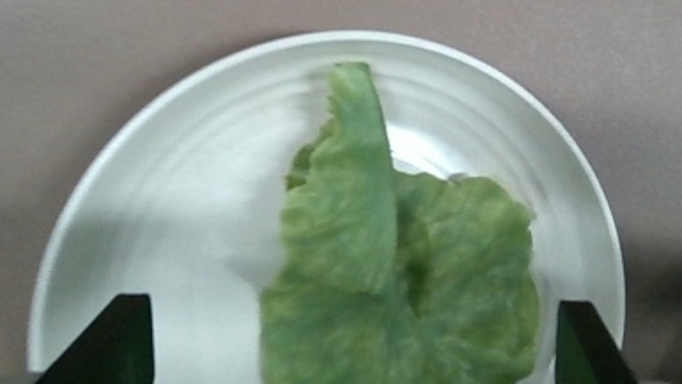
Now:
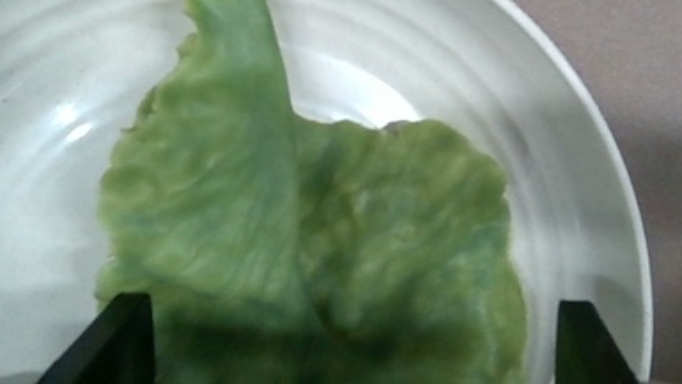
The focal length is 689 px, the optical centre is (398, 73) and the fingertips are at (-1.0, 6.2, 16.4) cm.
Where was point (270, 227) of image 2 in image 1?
[379, 247]
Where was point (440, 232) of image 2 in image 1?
[484, 252]
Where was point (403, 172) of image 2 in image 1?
[462, 211]
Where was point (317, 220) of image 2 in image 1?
[403, 239]
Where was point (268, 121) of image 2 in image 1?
[378, 179]
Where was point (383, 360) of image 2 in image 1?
[442, 334]
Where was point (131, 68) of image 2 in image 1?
[287, 133]
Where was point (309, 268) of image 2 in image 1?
[398, 272]
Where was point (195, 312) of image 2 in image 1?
[327, 300]
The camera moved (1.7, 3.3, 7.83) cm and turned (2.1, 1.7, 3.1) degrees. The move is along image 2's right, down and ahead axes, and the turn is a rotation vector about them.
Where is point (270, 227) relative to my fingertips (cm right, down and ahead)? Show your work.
Match in image 1: (379, 247)
Lens distortion: small
Without the rotation = (379, 247) rotated by (-2.1, -1.7, -3.1) degrees = (368, 276)
Shift in x = 368 - 270 = 98 px
Pixels from centre = 368 - 398 = -30 px
Depth = (focal length × move right - pixels from centre × move ahead) / shift = (689 × 1.7 - (-30) × 7.83) / 98 = (1171.3 - (-234.9)) / 98 = 1406.2 / 98 = 14.3 cm
Right of the camera = (x - centre x) × depth / focal length = (270 - 398) × 14.3 / 689 = -2.7 cm
Down from the camera = (y - centre y) × depth / focal length = (227 - 73) × 14.3 / 689 = 3.2 cm
Offset = (right, down, depth) - fingertips = (-2.7, 3.2, 14.3) - (-1.0, 6.2, 16.4) = (-1.7, -3.0, -2.1) cm
If I closed now, would that point be between the fingertips? no
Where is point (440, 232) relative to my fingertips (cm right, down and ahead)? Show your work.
Match in image 1: (484, 252)
Lens distortion: small
Without the rotation = (484, 252) rotated by (-2.1, -1.7, -3.1) degrees = (474, 274)
Shift in y = 274 - 232 = 42 px
Pixels from centre = 274 - 73 = 201 px
Depth = (focal length × move down - pixels from centre × move ahead) / shift = (689 × 3.3 - 201 × 7.83) / 42 = (2273.7 - 1573.83) / 42 = 699.87 / 42 = 16.7 cm
Right of the camera = (x - centre x) × depth / focal length = (440 - 398) × 16.7 / 689 = 1.0 cm
Down from the camera = (y - centre y) × depth / focal length = (232 - 73) × 16.7 / 689 = 3.9 cm
Offset = (right, down, depth) - fingertips = (1.0, 3.9, 16.7) - (-1.0, 6.2, 16.4) = (2.0, -2.3, 0.3) cm
If I closed now, would that point be between the fingertips? no
